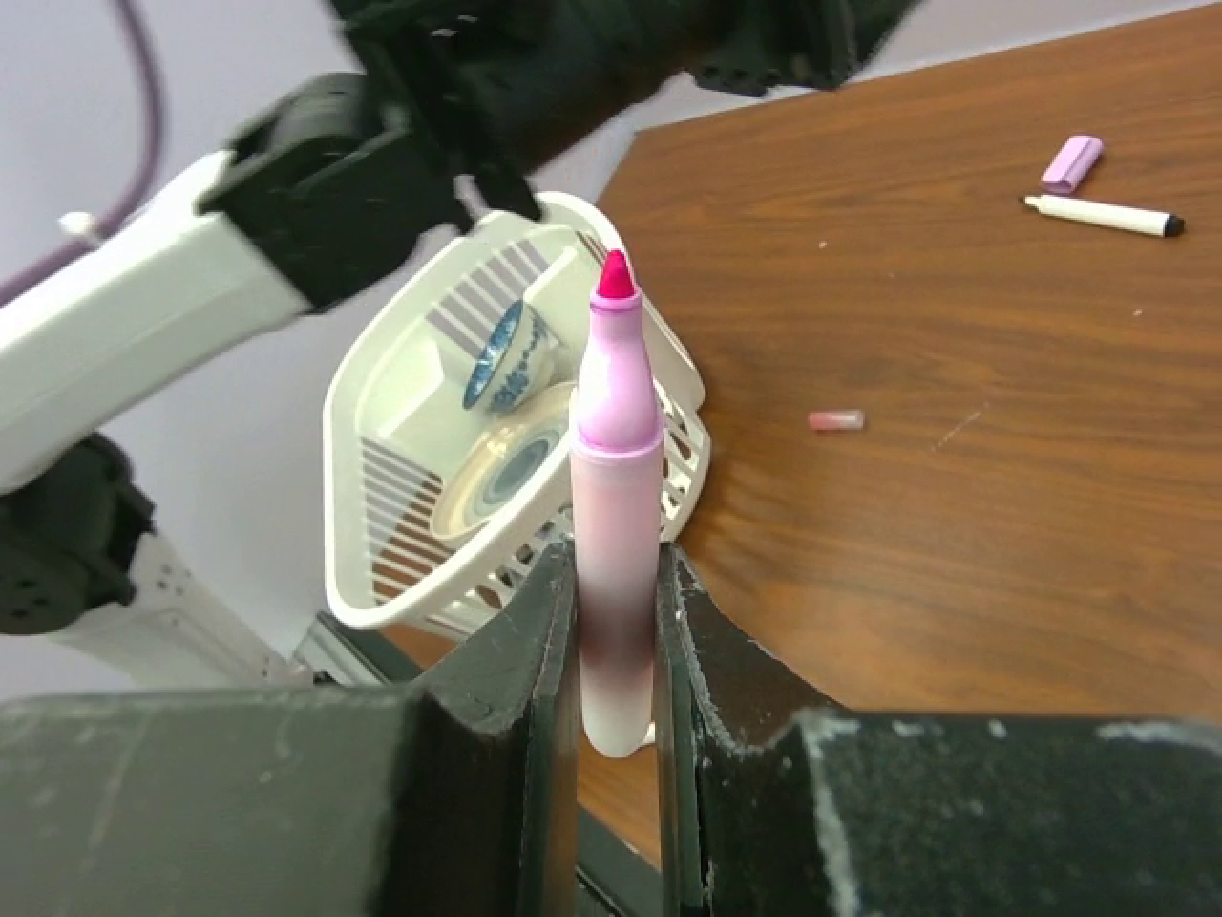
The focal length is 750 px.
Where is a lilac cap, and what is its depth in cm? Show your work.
Location: (1072, 163)
Opposite edges: (1051, 192), (1091, 136)
Apparent size = √((1091 - 1051)² + (192 - 136)²) = 69 px
Real size ≈ 4.4 cm
Depth = focal length · real size / apparent size = 750 · 4.4 / 69 = 47.8 cm
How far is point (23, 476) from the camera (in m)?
0.32
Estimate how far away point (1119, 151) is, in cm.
51.3
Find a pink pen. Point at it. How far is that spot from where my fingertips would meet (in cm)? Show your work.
Where the fingertips would meet: at (619, 561), depth ≈ 14.9 cm
Pink pen: at (617, 415), depth ≈ 10.7 cm
Forward = object depth - fingertip depth = 10.7 - 14.9 = -4.2 cm
Right of the fingertips ≈ 0.0 cm
Down from the fingertips ≈ -2.6 cm
Total distance = √(forward² + right² + down²) = √((-4.2)² + 0.0² + (-2.6)²) = 4.9 cm
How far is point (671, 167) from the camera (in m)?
0.89
